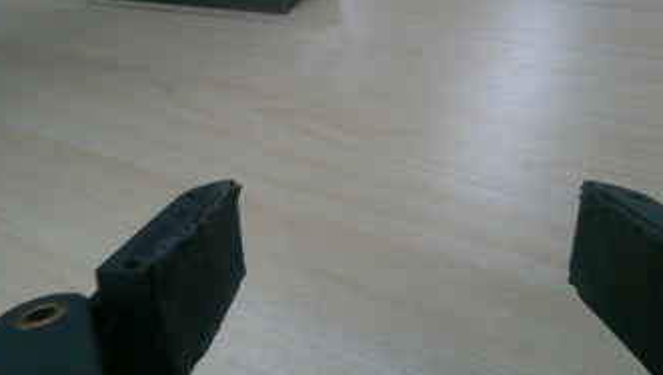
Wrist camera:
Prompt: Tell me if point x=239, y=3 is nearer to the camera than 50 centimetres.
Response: yep

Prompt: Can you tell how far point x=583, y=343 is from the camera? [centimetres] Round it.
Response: approx. 13 centimetres

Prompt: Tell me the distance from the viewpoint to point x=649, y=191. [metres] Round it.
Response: approx. 0.17 metres

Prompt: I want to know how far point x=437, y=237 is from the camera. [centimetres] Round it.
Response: approx. 17 centimetres

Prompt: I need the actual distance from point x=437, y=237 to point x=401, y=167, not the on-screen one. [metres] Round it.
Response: approx. 0.04 metres

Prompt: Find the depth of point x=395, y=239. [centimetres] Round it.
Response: approx. 17 centimetres

